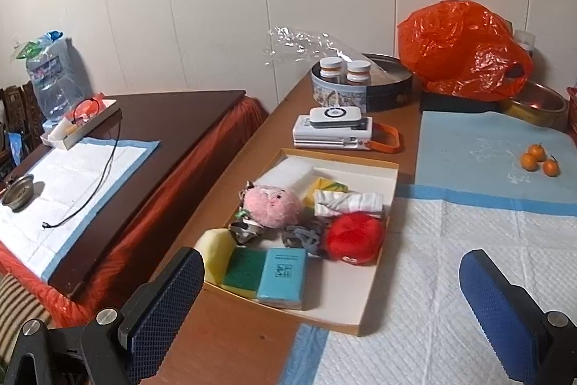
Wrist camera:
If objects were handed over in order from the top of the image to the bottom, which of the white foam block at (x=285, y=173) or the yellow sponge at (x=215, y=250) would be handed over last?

The yellow sponge

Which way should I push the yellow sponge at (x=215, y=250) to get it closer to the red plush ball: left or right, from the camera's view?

Right

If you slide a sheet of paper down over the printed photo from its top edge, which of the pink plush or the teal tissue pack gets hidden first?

The pink plush

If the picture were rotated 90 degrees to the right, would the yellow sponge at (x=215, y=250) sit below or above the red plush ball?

Above

